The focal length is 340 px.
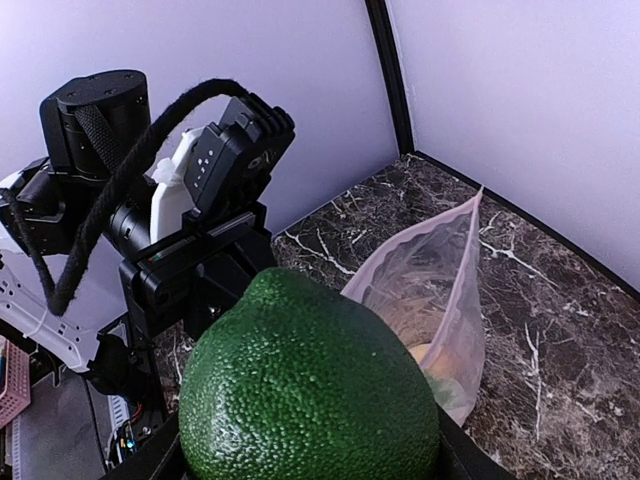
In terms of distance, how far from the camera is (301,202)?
2.495ft

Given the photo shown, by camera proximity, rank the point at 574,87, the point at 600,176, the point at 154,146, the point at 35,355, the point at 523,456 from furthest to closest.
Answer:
1. the point at 35,355
2. the point at 600,176
3. the point at 574,87
4. the point at 523,456
5. the point at 154,146

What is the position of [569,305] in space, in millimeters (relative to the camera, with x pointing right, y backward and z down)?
(386, -404, 97)

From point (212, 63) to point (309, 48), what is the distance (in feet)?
0.618

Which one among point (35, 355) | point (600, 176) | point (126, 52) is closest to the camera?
point (600, 176)

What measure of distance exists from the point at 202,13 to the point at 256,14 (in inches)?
3.79

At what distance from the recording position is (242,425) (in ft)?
0.186

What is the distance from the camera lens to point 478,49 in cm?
45.7

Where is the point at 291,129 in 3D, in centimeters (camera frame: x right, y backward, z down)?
(-0.8, -13.3, -4.5)

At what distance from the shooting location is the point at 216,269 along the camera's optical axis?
164mm

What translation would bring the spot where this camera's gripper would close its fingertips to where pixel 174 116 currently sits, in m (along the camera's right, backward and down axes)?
(-0.047, -0.012, -0.094)

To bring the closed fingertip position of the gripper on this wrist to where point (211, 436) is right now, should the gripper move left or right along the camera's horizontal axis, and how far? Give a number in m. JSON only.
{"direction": "left", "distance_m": 0.020}

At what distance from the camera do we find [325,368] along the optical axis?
0.063 m

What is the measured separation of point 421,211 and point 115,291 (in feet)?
2.151

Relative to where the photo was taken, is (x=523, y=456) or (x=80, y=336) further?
(x=80, y=336)

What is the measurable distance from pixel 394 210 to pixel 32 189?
1.942 ft

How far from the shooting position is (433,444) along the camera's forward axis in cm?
6.4

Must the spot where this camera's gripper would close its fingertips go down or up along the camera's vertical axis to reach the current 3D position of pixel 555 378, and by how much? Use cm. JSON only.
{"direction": "down", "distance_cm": 13.0}

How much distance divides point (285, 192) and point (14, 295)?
549 millimetres

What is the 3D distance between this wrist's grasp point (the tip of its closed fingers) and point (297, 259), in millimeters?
552

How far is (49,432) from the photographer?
502 millimetres

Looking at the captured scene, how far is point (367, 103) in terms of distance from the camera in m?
0.705

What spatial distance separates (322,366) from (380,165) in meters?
0.799

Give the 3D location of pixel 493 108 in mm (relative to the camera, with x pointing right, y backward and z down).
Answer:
(317, -507, -229)

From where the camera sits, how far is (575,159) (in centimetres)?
40.5

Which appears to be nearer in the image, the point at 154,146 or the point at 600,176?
the point at 154,146

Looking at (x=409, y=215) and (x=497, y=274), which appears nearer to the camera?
(x=497, y=274)
